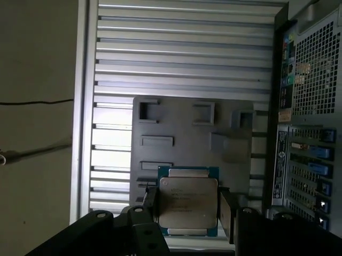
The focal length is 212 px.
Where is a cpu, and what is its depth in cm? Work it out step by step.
Pixel: (188, 205)
Edge pixels: (187, 235), (188, 167)
Span in the image = sqrt((188 - 187)^2 + (235 - 167)^2) = 68 px
Physical span: about 5.0 cm
Depth = focal length * physical span / span in the image = 212 * 5.0 / 68 = 15.6 cm
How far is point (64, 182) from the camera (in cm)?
123.7
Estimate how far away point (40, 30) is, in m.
1.207
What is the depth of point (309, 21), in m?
0.293
